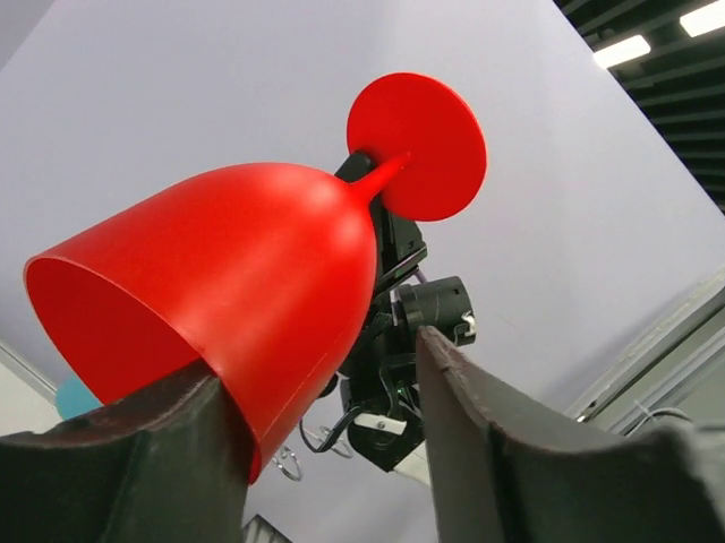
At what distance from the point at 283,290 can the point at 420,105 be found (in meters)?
0.131

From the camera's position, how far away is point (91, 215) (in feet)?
2.424

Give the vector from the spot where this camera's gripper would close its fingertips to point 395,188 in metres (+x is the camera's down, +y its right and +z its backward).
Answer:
(-0.061, 0.023, -0.100)

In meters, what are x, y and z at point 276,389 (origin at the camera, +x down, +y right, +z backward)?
(0.029, -0.021, -0.119)

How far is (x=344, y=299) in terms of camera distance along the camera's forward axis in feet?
0.467

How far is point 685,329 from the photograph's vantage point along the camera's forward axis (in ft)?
2.751

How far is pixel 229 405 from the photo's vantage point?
103 millimetres

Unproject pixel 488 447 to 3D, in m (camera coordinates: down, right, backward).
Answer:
(0.023, 0.017, -0.065)

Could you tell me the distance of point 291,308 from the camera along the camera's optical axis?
0.122 metres

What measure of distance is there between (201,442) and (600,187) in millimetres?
827

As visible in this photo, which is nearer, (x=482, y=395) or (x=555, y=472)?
(x=555, y=472)

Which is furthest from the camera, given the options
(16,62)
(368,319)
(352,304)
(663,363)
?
(663,363)

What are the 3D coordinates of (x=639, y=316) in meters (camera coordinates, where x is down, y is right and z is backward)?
(0.077, 0.476, -0.840)

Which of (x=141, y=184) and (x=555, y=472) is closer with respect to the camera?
(x=555, y=472)

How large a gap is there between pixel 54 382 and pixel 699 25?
2.766 metres

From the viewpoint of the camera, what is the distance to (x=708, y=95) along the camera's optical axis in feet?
8.392

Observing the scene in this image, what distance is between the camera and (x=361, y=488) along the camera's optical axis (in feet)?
2.739

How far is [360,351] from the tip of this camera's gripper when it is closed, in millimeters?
229

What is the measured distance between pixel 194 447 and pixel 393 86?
18.1 centimetres

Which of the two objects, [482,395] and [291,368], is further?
[291,368]

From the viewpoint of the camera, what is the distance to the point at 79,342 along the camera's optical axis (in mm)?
148

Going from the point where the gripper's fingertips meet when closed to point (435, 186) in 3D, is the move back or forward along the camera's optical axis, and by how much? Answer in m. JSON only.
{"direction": "forward", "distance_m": 0.087}

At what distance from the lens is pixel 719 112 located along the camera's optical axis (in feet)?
8.259

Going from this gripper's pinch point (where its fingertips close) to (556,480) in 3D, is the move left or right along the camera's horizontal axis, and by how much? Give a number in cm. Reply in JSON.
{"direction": "right", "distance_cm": 2.5}

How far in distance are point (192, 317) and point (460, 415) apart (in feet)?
0.192

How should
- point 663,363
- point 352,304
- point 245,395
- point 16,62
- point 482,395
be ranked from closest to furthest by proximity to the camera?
point 482,395, point 245,395, point 352,304, point 16,62, point 663,363

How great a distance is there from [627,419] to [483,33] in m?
0.628
